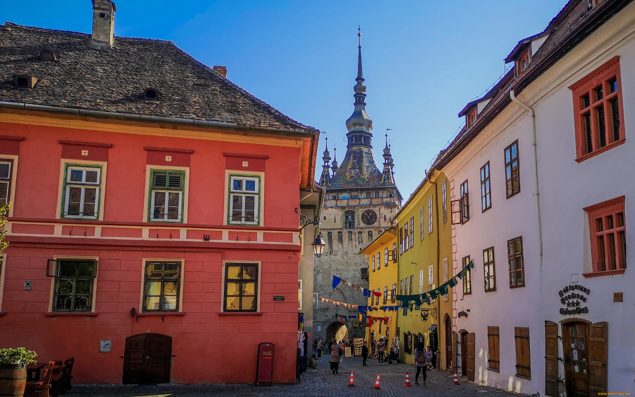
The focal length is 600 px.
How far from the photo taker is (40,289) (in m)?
16.3

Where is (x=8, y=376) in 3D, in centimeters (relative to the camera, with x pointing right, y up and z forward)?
(-573, -330, 1105)

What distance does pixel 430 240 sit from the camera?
28359mm

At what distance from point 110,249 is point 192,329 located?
3258 millimetres

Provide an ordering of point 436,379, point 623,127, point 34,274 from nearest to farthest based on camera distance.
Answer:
point 623,127 < point 34,274 < point 436,379

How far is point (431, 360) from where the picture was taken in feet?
86.3

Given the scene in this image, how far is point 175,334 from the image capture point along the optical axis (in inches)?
662

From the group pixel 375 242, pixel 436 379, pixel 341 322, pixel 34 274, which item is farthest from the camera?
pixel 341 322

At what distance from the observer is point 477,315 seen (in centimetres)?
2022

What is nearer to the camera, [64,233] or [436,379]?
[64,233]

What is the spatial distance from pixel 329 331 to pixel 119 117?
52039 millimetres

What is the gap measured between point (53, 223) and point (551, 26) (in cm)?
1538

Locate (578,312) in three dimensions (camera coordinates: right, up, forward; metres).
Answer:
(5.63, -2.46, 12.84)

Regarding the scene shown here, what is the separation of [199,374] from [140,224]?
4584mm

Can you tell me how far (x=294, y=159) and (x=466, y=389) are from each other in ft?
28.5

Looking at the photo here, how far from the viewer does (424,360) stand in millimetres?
20047

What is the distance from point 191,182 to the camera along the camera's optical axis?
17.8m

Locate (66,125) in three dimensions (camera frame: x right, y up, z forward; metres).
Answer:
(-7.27, 2.10, 17.23)

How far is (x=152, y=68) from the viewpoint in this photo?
20656mm

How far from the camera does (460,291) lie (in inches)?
894

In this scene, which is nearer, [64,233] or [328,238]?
[64,233]

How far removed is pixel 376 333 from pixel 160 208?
3579 centimetres

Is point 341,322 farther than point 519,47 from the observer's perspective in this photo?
Yes
